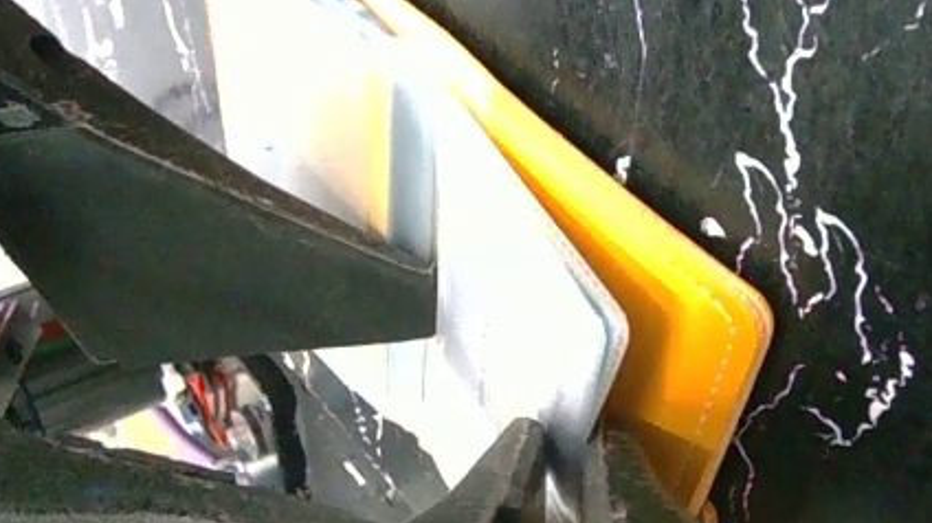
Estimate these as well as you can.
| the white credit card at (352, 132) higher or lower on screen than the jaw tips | higher |
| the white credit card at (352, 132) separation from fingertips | 0.072 m |
